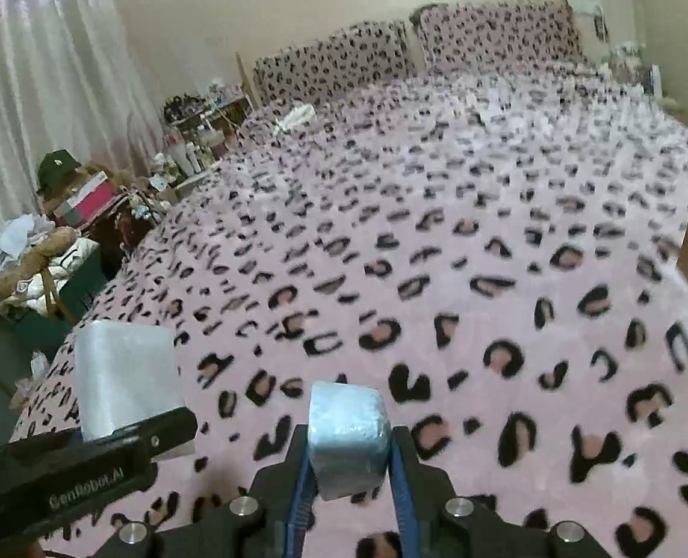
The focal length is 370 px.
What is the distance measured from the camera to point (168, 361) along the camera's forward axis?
0.197 meters

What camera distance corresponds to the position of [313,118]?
1.301 meters

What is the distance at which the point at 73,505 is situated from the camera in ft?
0.258

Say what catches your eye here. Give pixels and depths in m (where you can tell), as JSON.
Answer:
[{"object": "swab box", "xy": [125, 382], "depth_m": 0.163}, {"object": "small pale-blue wrapped block", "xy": [348, 438], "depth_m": 0.095}, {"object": "curtain", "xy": [26, 72]}]

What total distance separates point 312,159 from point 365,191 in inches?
13.41

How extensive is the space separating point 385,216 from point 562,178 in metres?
0.251

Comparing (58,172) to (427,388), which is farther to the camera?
(58,172)

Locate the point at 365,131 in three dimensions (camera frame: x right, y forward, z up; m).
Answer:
(0.053, 0.889, 0.379)

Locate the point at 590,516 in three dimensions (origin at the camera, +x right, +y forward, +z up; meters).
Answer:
(0.146, 0.146, -0.132)

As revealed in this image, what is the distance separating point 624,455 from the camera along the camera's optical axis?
0.164 metres

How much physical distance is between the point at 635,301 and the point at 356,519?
0.276 metres

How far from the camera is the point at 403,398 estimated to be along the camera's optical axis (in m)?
0.258

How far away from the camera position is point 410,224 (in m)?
0.447

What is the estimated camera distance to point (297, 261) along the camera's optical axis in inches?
18.37

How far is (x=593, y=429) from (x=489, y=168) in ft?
1.361

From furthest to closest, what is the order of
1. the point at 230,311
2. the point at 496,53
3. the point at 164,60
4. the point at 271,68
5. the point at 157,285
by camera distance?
the point at 164,60
the point at 271,68
the point at 496,53
the point at 157,285
the point at 230,311

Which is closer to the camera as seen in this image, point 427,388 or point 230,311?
point 427,388

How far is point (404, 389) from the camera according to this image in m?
0.263
